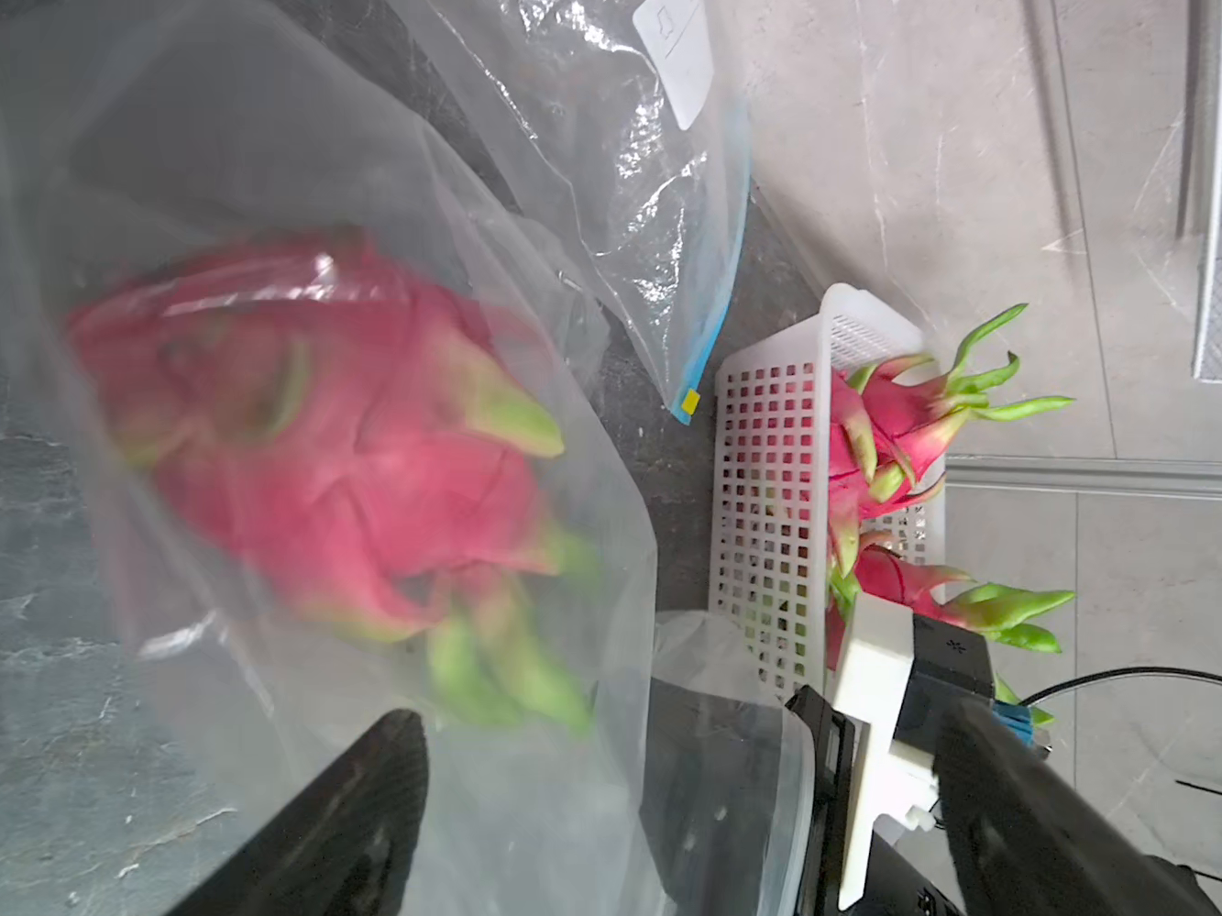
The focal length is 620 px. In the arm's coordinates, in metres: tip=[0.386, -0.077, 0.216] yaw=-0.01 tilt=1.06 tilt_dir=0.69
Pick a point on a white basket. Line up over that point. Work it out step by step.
White basket: at (773, 417)
Spot straight below the gripper: (219, 603)
Gap right in the image ≈ 0.277 m
Gap up in the image ≈ 0.077 m
Image right, in the arm's axes = (cos(yaw), sin(yaw)) = (cos(-0.01), sin(-0.01)) = (1.000, -0.010)
Image up, in the arm's axes = (-sin(yaw), cos(yaw)) = (0.010, 1.000)
Move = gap right × image right + gap up × image up = 0.277 × (1.000, -0.010) + 0.077 × (0.010, 1.000) = (0.278, 0.074) m
Goal = tip + move = (0.386, -0.077) + (0.278, 0.074) = (0.664, -0.003) m
Distance to move = √(0.278² + 0.074²) = 0.288 m
Lined up to begin with (within 0.02 m)? 0.288 ≥ 0.02, so no
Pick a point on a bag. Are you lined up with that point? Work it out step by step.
Bag: at (553, 1)
Spot straight below the gripper: (219, 603)
Gap right in the image ≈ 0.070 m
Gap up in the image ≈ 0.216 m
Image right, in the arm's axes = (cos(yaw), sin(yaw)) = (cos(-0.01), sin(-0.01)) = (1.000, -0.010)
Image up, in the arm's axes = (-sin(yaw), cos(yaw)) = (0.010, 1.000)
Move = gap right × image right + gap up × image up = 0.070 × (1.000, -0.010) + 0.216 × (0.010, 1.000) = (0.072, 0.215) m
Goal = tip + move = (0.386, -0.077) + (0.072, 0.215) = (0.458, 0.138) m
Distance to move = √(0.072² + 0.215²) = 0.227 m
Lined up (within 0.02 m)? 0.227 ≥ 0.02, so no
